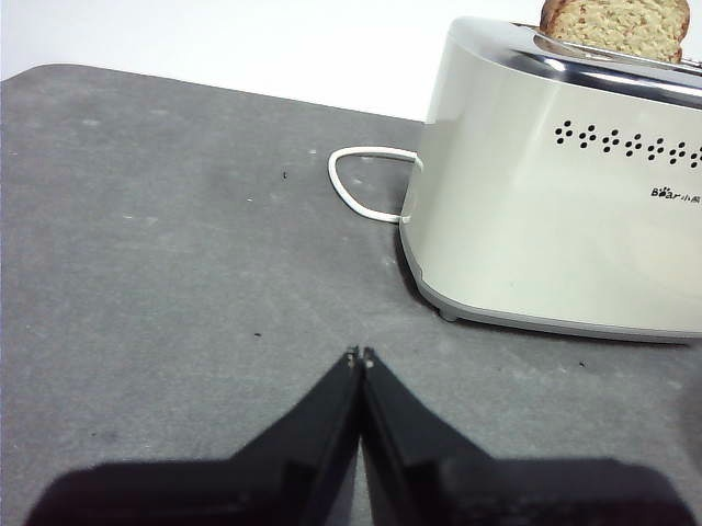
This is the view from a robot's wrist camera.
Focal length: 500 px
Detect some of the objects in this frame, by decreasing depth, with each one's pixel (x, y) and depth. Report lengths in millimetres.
- bread slice: [655, 30], 328 mm
- white toaster: [555, 186], 283 mm

